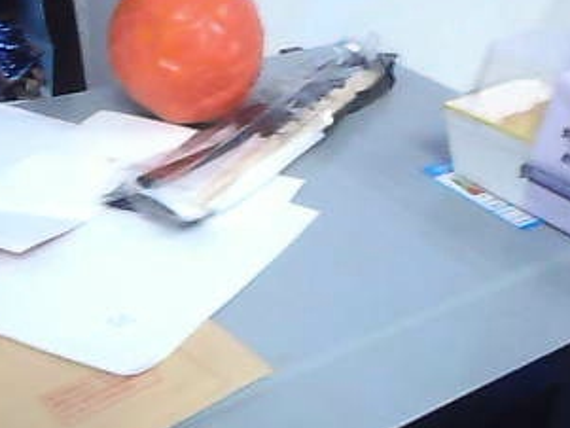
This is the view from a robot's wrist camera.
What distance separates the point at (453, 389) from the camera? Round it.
about 28 centimeters

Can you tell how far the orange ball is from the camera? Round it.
about 39 centimeters

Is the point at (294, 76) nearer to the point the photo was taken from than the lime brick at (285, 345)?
no lime brick in this image

